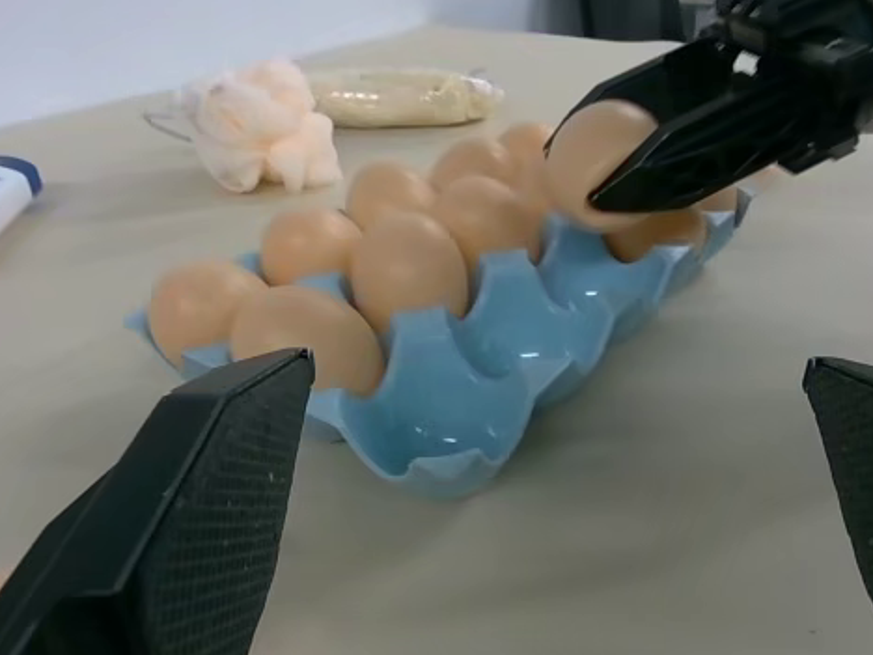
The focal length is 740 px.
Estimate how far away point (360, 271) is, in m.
0.242
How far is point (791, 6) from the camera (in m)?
0.227
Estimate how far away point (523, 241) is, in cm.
26.4
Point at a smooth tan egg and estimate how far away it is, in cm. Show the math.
Location: (407, 262)
Edge pixels: (351, 281), (463, 257)
Size in pixels = sqrt((463 - 351)^2 + (281 - 257)^2) = 115 px
Actual size ≈ 3.7 cm
Distance = focal length * actual size / size in pixels = 740 * 3.7 / 115 = 23.8 cm
